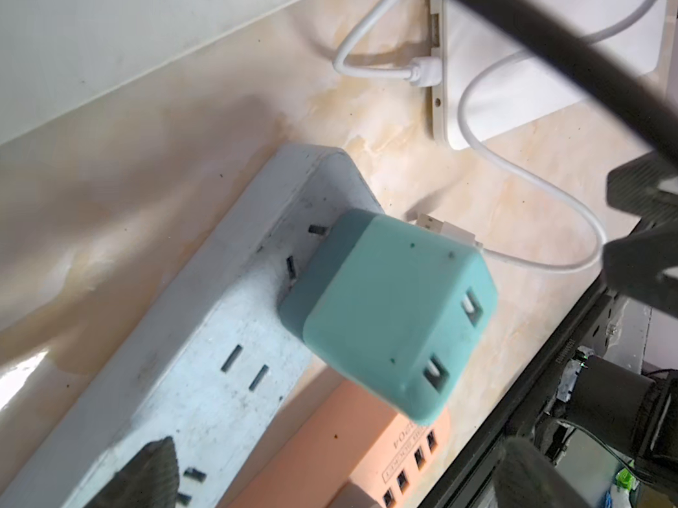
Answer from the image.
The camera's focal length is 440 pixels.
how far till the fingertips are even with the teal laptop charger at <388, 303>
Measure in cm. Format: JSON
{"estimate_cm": 2.7}

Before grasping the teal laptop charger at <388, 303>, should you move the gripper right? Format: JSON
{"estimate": true}

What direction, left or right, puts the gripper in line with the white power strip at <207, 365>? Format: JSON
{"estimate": "left"}

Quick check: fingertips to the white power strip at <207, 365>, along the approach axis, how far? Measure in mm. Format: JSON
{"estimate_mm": 25}

